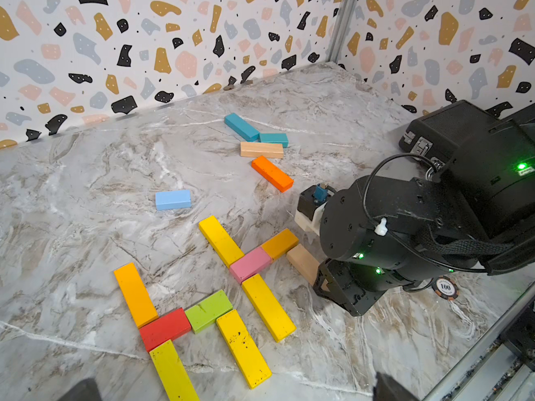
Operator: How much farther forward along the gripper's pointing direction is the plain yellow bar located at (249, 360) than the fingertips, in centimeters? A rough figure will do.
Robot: Roughly 17 cm.
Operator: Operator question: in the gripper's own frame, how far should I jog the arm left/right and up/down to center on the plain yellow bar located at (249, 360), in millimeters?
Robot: 17 mm right, then 193 mm down.
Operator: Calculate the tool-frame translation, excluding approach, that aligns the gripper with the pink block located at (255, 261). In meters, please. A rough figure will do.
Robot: 0.03 m right, then 0.13 m down.
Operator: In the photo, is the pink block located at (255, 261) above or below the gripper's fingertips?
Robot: Above.
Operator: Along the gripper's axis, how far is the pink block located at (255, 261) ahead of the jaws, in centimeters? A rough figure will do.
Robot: Roughly 29 cm.
